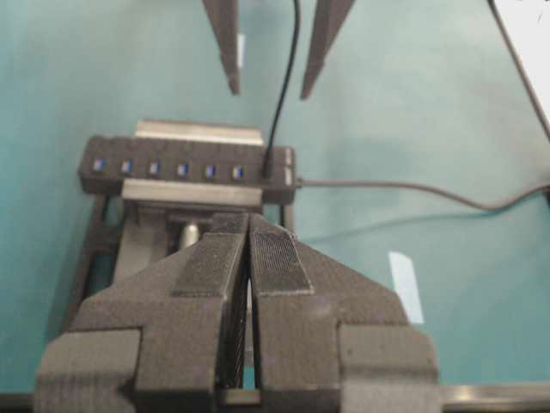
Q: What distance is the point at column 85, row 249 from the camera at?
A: 15.8 inches
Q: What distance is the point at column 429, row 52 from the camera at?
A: 24.1 inches
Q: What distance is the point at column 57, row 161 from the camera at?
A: 18.1 inches
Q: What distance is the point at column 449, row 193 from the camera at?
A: 18.5 inches
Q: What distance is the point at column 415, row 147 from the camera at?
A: 20.2 inches
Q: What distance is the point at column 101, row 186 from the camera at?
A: 15.6 inches
